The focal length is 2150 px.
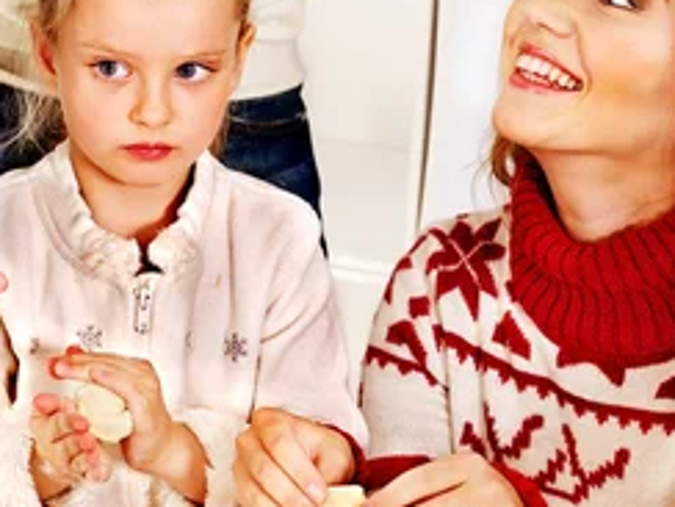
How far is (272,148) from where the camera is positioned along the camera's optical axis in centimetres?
176

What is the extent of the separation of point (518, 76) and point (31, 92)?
41 centimetres

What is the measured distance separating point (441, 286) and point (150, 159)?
0.26 metres

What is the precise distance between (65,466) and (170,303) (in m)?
0.16

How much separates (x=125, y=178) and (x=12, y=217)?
0.11 meters

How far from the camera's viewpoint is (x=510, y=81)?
1.67 m

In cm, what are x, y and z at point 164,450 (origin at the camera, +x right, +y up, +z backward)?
(-14, -16, -172)

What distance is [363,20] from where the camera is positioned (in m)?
1.71

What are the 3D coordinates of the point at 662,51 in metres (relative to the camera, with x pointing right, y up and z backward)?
(0.24, 0.15, -1.64)

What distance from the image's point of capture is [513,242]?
173 centimetres

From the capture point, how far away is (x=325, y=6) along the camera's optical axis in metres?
1.71

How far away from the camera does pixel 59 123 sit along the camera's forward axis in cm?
177

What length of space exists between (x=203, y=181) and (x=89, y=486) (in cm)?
26

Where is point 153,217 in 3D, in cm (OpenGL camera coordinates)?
(-15, 3, -176)

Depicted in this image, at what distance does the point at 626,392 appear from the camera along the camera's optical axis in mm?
1697

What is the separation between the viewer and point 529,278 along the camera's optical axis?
172 centimetres

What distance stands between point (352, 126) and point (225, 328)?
196mm

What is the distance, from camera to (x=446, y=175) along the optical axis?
174 centimetres
